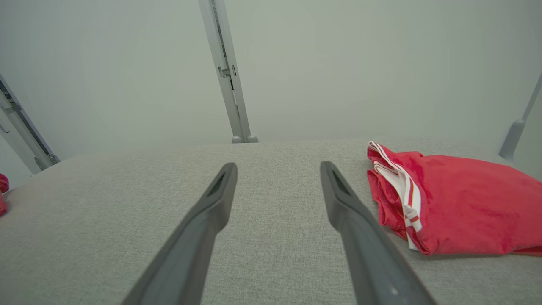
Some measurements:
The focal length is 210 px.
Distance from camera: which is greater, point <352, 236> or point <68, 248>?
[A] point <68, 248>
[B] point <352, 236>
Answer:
A
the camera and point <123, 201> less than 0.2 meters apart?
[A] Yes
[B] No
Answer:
B
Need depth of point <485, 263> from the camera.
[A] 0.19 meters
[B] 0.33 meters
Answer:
A
